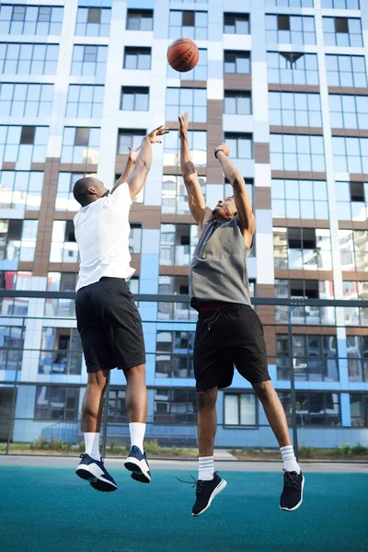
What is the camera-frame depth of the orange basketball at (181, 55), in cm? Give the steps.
Edges: (183, 37), (183, 72)
Physical size parallel to the image plane: about 28.4 cm
Apparent size = 72 - 37 = 35 px
Focal length: about 440 px
Depth = focal length * physical size / apparent size = 440 * 28.4 / 35 = 357.0 cm
